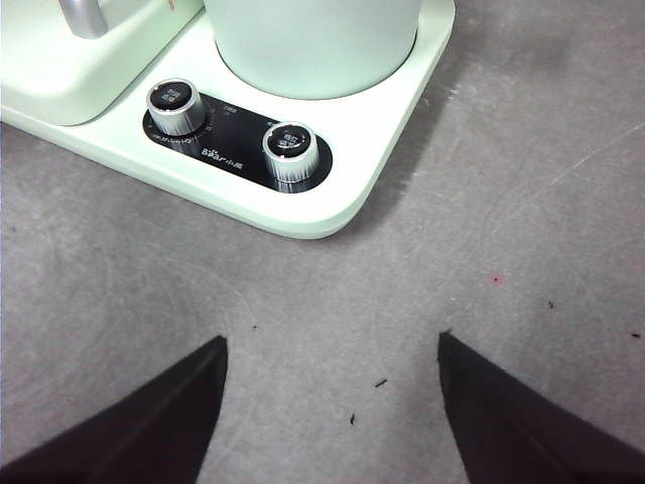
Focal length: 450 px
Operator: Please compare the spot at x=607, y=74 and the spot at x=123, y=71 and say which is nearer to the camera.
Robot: The spot at x=123, y=71.
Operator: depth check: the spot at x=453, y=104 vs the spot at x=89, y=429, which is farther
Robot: The spot at x=453, y=104.
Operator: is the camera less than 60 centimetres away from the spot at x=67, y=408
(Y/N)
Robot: Y.
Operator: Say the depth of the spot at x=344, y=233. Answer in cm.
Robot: Approximately 33.1 centimetres.
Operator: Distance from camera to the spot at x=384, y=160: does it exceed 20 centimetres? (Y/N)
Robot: Y.
